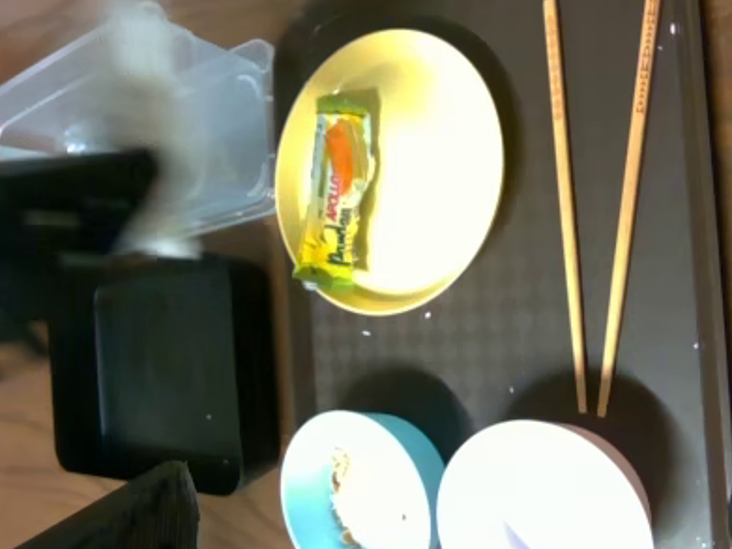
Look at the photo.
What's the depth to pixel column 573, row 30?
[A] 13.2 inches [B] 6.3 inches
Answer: A
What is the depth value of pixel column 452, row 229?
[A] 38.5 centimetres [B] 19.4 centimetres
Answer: A
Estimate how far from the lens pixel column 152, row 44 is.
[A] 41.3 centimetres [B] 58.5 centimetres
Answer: A
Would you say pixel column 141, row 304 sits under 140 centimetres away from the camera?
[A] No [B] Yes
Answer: B
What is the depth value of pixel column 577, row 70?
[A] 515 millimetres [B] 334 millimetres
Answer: B
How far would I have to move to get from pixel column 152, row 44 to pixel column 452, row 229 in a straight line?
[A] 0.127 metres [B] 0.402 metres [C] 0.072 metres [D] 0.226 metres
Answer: D
